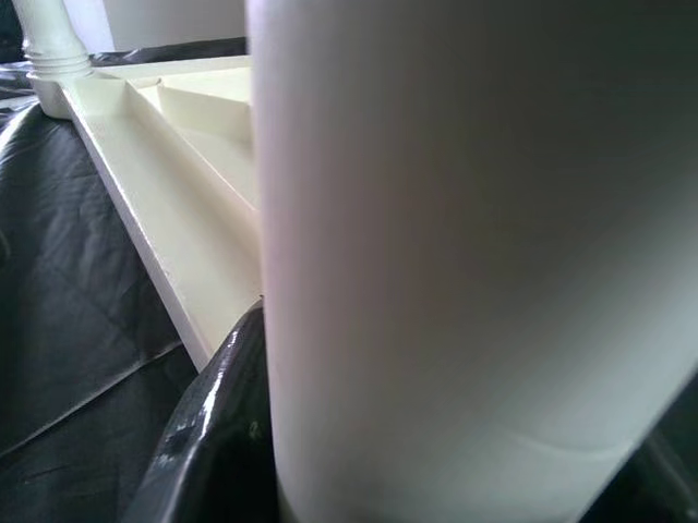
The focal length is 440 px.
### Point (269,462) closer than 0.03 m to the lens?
No.

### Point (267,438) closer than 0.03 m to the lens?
No.

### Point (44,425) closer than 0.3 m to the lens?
Yes.

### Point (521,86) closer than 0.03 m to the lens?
No.

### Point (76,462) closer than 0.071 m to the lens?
No.

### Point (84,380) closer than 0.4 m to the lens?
Yes.

